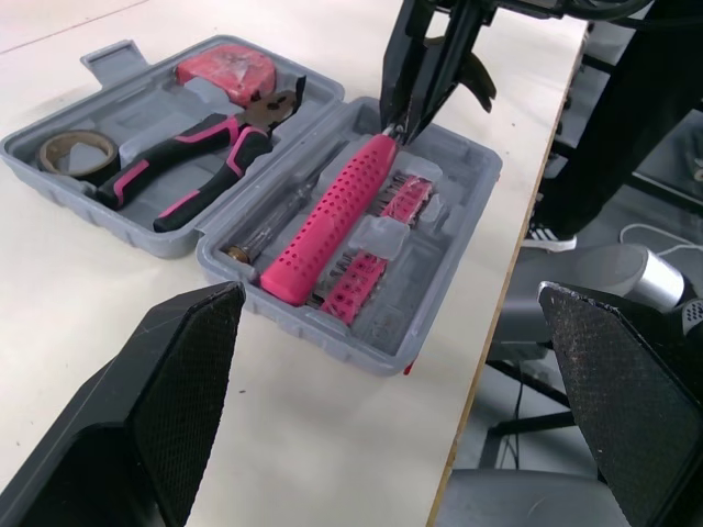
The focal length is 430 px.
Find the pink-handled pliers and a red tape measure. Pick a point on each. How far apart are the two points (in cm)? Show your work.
Pink-handled pliers: pixel (166, 155), depth ~ 25.5 cm
Red tape measure: pixel (225, 71), depth ~ 31.2 cm
Difference across the image ~ 7.7 cm
Depth difference = 31.2 - 25.5 = 5.7 cm
Straight-line distance = sqrt(difference across the image**2 + depth difference**2) = sqrt(7.7**2 + 5.7**2) = 9.6 cm
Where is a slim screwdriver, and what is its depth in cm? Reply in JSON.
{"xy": [280, 214], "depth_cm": 24.8}
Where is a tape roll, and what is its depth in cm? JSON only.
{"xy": [69, 148], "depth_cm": 24.9}
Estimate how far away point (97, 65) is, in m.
0.274
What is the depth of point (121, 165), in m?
0.253
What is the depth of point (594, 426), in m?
0.080
